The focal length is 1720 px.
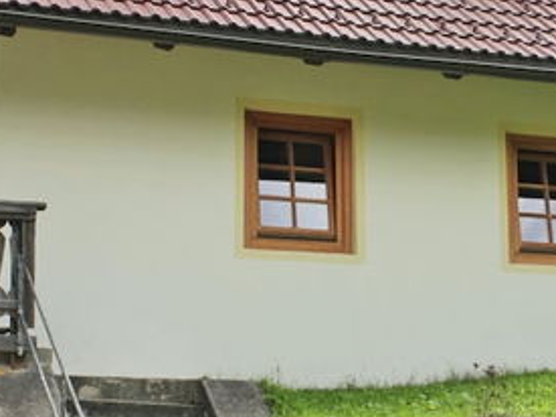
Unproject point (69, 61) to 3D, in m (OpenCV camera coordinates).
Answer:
(-1.62, -1.15, 13.59)

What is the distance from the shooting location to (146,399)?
42.8ft

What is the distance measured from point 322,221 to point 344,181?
15.1 inches

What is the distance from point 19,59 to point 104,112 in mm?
763

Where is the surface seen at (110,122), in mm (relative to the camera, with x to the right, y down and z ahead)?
(-1306, -674, 13607)

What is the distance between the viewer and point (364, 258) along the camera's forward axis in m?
14.2

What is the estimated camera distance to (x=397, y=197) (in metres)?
14.4

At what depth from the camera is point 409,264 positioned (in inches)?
565

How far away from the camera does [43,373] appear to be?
11.1 meters

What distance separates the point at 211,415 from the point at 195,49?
3.18m

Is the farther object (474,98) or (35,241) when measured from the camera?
(474,98)

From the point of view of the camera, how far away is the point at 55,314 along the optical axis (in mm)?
13154

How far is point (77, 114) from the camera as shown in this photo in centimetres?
1351

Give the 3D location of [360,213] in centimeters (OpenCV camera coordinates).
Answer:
(69, 4, 1425)

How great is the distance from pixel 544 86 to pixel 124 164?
13.1 feet

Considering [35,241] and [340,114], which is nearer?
[35,241]

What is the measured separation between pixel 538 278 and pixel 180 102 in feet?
11.4

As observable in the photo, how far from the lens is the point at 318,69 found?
47.2ft

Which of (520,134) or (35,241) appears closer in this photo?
(35,241)

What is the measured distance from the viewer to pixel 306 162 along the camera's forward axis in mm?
14421

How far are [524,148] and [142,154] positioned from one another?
3.57 m
